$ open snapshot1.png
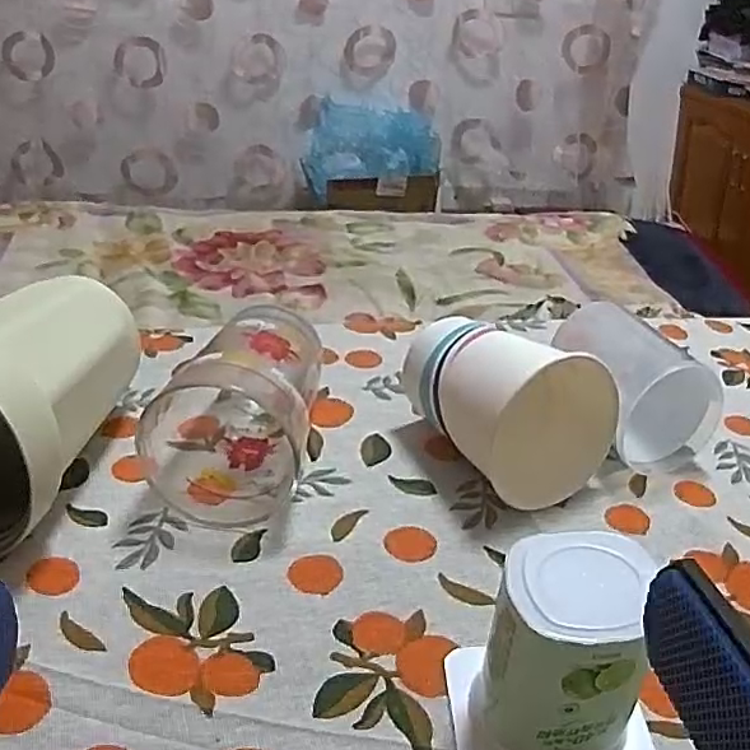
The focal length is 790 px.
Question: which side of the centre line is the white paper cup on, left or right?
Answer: right

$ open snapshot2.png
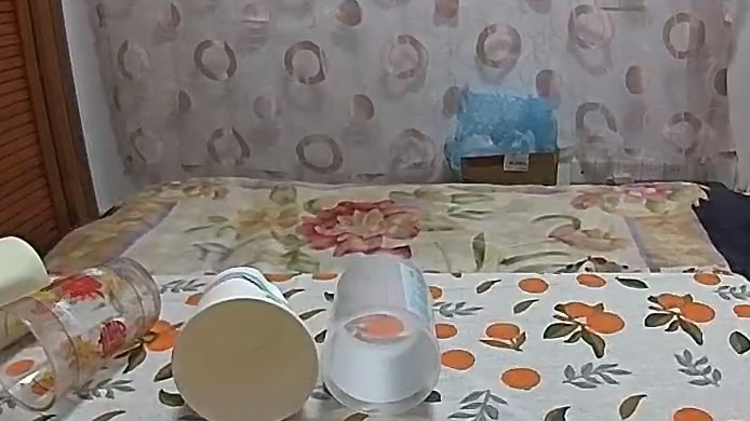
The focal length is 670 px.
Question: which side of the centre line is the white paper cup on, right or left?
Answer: left

